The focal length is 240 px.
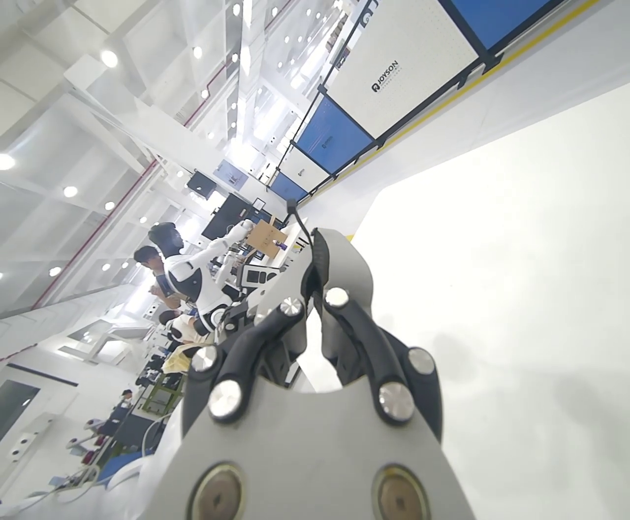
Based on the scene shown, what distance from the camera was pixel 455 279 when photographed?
0.334 m

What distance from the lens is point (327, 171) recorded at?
13.108 ft

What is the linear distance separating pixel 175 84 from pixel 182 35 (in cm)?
104.9

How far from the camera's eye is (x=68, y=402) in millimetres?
4524

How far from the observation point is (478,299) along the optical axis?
0.292 metres

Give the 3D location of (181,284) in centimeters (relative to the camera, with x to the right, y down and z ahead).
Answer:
(-92.3, 24.1, 147.3)

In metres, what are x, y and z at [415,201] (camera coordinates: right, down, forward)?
(0.234, -0.115, 0.536)

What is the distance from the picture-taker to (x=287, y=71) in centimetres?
623.4

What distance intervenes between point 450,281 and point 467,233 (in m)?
0.088

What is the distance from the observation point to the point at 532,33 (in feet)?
5.160

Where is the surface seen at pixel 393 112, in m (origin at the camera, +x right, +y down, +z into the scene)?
(0.864, -1.562, 2.534)

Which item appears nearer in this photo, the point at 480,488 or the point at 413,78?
the point at 480,488

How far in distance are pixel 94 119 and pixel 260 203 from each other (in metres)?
4.127

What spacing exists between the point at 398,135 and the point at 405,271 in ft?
9.063

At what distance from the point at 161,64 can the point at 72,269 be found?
531.6 centimetres

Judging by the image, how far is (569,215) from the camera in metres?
0.258

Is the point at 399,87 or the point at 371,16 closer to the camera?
the point at 371,16

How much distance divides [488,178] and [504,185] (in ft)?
0.126

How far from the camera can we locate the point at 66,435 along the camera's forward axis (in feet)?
13.793

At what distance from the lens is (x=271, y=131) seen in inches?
257.57

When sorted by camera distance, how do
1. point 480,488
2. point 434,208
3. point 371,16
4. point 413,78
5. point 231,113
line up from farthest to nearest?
point 231,113
point 413,78
point 371,16
point 434,208
point 480,488

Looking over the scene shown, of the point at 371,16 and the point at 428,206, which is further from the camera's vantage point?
the point at 371,16

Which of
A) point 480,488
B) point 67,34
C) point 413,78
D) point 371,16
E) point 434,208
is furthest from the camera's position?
point 67,34
